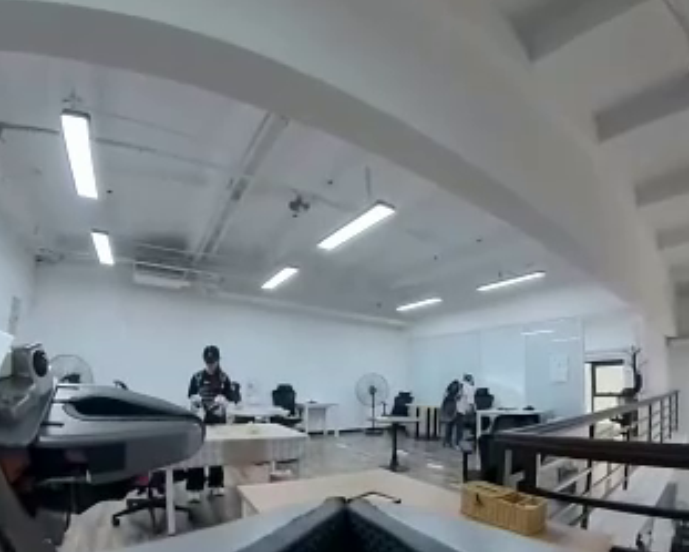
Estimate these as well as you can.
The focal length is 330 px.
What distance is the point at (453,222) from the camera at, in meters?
Approximately 5.242 m.
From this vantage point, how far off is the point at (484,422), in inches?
Approximately 228.0 in.
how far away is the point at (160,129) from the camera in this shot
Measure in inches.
Approximately 119.8 in.
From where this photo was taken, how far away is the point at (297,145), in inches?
Approximately 142.2 in.
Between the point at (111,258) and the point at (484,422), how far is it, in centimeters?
Approximately 712.3 cm.
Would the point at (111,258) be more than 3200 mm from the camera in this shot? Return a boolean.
True
